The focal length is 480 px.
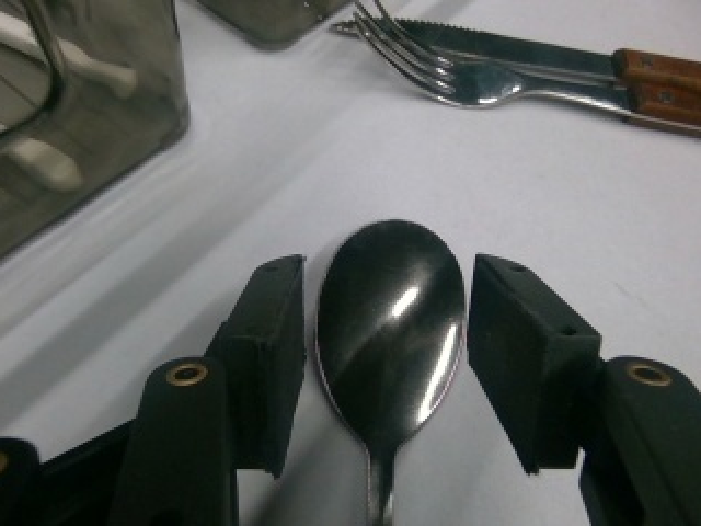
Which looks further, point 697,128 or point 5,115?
point 697,128

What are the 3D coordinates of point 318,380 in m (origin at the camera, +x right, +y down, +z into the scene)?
(-0.007, 0.025, 0.103)

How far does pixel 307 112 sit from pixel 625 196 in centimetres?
10.8

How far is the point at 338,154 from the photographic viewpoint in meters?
0.145

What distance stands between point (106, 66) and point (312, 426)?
0.294 ft

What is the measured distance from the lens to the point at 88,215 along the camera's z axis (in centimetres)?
12.1

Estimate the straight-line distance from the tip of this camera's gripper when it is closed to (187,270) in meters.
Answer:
0.051

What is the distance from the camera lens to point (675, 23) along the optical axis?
212 millimetres

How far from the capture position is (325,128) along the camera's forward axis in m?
0.149

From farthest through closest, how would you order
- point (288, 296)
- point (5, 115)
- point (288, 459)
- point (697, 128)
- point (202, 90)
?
1. point (697, 128)
2. point (202, 90)
3. point (5, 115)
4. point (288, 459)
5. point (288, 296)

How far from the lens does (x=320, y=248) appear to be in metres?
0.129

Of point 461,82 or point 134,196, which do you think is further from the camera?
point 461,82

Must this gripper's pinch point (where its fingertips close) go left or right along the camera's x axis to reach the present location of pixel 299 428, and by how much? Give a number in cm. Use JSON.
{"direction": "left", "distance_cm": 2.1}

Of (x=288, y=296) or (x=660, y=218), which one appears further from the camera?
(x=660, y=218)

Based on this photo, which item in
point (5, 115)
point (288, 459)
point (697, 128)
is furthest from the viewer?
point (697, 128)

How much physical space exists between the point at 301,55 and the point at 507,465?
139 millimetres

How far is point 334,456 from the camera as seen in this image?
10.5cm

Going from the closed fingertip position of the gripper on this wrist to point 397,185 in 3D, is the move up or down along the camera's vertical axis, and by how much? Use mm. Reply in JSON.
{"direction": "up", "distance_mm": 30}

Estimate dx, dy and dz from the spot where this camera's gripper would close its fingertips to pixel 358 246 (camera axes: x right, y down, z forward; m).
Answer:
(-0.008, -0.010, -0.016)

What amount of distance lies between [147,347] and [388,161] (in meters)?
0.087

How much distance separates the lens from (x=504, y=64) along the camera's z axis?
0.171 m

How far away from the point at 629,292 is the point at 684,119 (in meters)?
0.078

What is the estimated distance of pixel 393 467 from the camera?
0.105m

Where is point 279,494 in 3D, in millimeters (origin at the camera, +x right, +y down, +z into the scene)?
(-15, 49, 100)

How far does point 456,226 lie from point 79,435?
0.354 ft

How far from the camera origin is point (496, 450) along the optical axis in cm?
11.2

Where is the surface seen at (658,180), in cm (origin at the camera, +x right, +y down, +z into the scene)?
(10.6, -2.8, 16.3)
